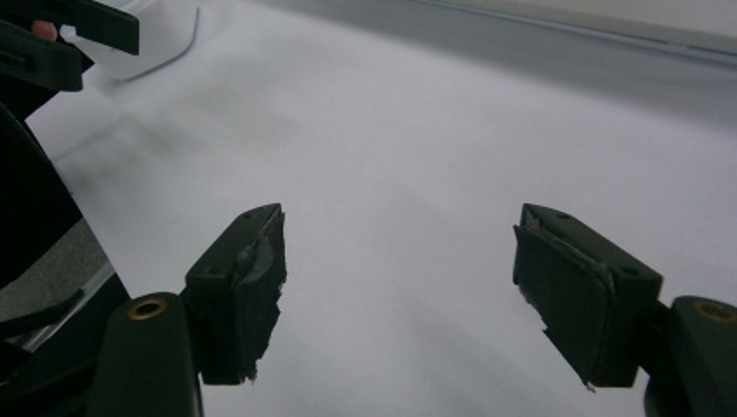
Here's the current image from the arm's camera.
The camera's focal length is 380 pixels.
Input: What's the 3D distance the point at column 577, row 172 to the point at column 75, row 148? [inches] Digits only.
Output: 17.2
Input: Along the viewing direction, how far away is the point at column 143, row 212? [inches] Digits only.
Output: 11.4
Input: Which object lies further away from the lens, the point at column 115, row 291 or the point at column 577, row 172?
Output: point at column 115, row 291
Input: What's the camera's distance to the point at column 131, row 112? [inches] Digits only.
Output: 14.7
